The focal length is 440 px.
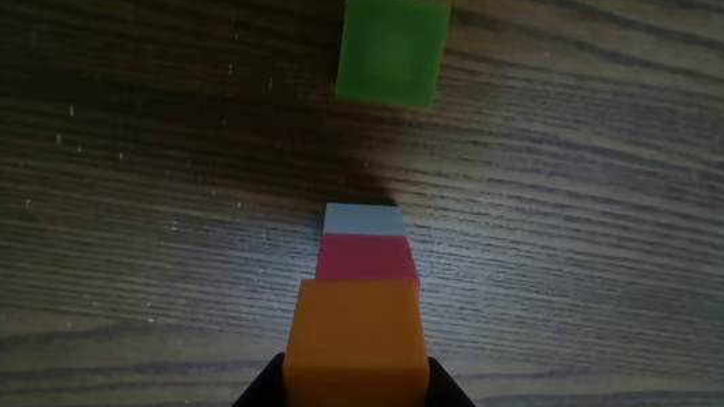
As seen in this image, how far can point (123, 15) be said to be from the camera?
0.436 ft

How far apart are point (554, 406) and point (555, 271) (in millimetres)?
67

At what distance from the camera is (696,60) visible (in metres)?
0.145

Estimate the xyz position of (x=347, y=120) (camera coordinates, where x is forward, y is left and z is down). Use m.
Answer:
(0.146, 0.005, -0.027)

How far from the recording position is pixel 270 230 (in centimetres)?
15.8

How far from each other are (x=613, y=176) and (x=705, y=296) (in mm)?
68

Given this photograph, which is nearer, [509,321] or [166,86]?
[166,86]

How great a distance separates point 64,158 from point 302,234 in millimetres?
84

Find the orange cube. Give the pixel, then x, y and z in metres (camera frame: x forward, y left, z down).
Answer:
(358, 362), at (0.077, 0.001, 0.028)

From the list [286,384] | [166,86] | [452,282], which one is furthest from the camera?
[452,282]

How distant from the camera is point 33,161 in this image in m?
0.146

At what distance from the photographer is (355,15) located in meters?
0.111

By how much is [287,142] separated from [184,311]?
3.09 inches

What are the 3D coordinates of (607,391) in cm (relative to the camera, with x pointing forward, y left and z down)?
(18.9, -10.6, 8.1)

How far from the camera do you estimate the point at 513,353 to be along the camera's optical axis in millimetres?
180

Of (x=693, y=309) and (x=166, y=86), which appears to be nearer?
(x=166, y=86)

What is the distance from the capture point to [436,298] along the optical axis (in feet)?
0.558

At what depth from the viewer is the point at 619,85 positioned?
0.146 m
